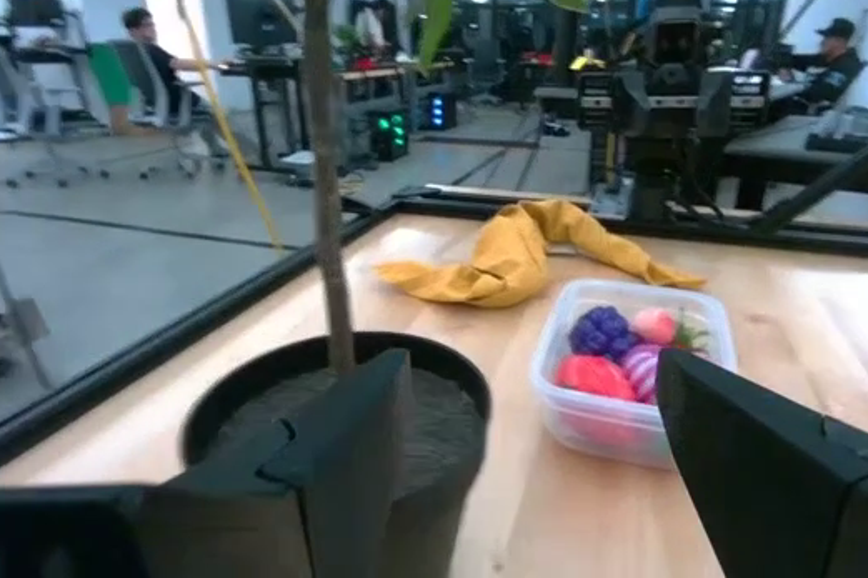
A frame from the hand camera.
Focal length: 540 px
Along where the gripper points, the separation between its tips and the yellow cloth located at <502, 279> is 0.400 m.
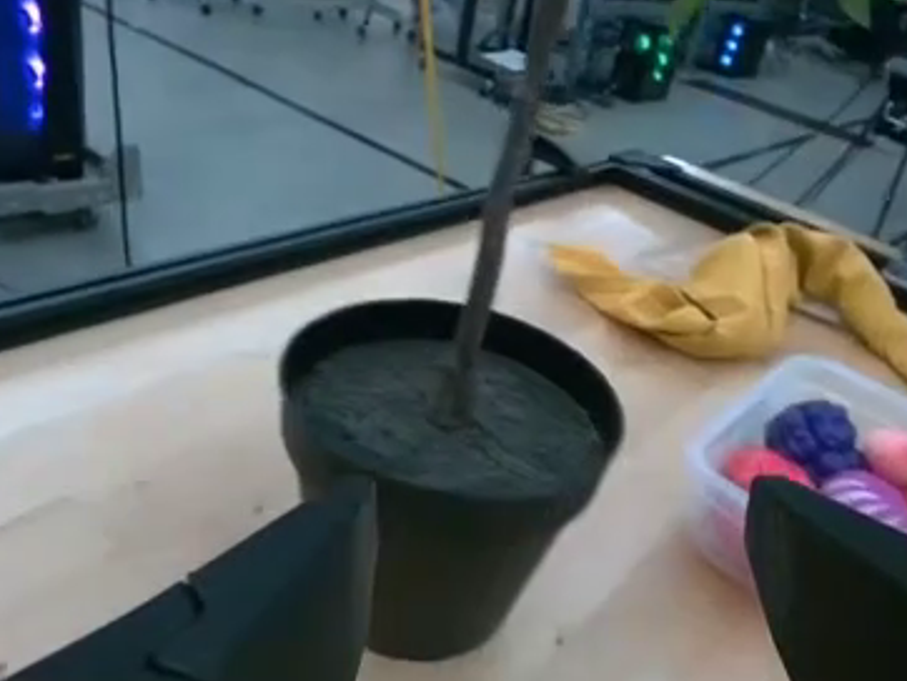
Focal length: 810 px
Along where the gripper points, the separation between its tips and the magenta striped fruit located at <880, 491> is 0.235 m.
